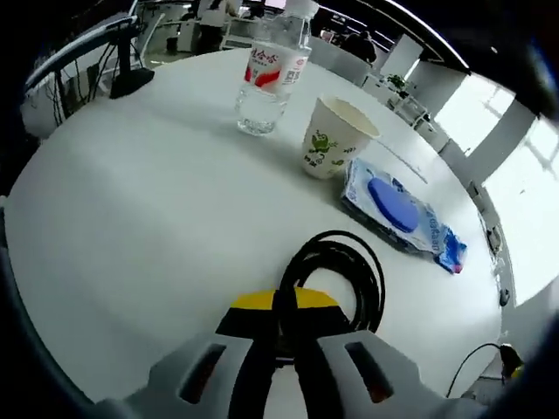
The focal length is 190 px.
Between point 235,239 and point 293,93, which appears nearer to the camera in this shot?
point 235,239

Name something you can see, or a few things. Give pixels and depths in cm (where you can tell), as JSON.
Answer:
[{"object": "white table", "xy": [131, 227], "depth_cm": 10.8}, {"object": "coiled black cable", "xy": [337, 268]}, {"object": "paper cup", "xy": [334, 136], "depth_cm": 16.0}, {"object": "flat blue-and-clear plastic packet", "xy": [400, 209]}, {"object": "clear water bottle", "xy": [269, 78]}]

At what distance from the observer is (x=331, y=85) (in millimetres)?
508

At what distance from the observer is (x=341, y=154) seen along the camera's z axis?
17.3 cm

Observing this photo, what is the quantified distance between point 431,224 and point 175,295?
1.148 ft

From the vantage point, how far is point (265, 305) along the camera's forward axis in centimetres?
8.3

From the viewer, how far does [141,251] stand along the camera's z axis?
0.104m

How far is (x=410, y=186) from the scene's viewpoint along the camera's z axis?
0.319 m

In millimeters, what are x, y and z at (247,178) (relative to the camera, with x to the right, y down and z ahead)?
(-36, -28, 176)

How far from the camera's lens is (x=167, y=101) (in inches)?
7.82

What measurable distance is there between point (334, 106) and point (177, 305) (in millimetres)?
238

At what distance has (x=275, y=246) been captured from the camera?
0.149 meters

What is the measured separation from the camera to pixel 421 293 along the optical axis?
182mm

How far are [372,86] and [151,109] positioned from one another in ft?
10.302

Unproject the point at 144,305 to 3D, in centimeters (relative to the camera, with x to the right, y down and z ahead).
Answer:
(-9.7, 6.7, 8.6)

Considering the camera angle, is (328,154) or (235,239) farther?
(328,154)

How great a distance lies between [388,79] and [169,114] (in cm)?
373.4
